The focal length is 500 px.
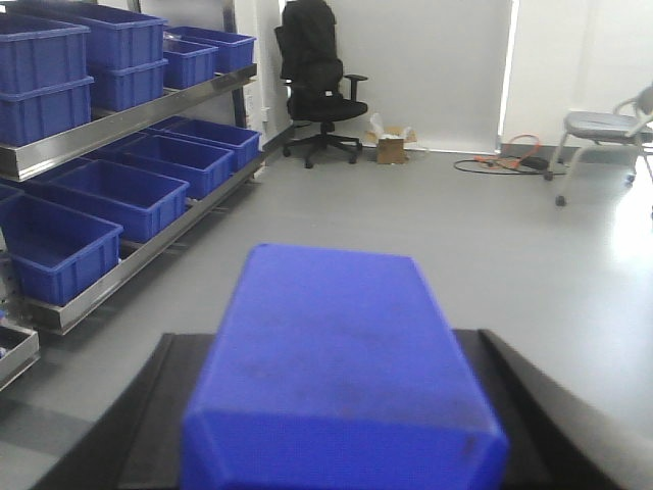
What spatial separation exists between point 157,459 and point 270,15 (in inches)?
151.06

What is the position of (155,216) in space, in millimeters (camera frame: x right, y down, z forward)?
(-688, -41, 2037)

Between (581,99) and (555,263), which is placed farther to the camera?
(581,99)

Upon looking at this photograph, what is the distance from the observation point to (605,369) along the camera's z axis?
64.33 inches

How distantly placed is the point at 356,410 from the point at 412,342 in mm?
20

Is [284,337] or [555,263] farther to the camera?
[555,263]

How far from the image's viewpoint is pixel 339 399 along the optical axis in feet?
0.23

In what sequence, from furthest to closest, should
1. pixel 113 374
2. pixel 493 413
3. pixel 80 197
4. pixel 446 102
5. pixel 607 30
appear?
pixel 446 102 → pixel 607 30 → pixel 80 197 → pixel 113 374 → pixel 493 413

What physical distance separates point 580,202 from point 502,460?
124.11 inches

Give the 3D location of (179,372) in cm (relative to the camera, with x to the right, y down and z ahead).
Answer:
(-2.6, 2.6, 8.9)

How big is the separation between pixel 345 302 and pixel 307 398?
0.03m

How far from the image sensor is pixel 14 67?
135.2 cm

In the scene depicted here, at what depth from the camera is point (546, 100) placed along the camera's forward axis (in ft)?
11.39

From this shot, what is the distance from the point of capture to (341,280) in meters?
0.10

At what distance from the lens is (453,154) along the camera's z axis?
12.354 feet

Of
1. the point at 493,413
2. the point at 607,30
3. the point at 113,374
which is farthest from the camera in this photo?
the point at 607,30

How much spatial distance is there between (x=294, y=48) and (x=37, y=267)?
2.46 m

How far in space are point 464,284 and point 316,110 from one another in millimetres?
1789

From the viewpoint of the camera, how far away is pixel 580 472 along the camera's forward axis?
0.07m

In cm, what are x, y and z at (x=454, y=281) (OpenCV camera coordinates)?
(54.5, 23.1, 215.3)

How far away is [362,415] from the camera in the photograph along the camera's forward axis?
0.226 ft

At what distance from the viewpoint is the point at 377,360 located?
0.08 m

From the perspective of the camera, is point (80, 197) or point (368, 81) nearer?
point (80, 197)
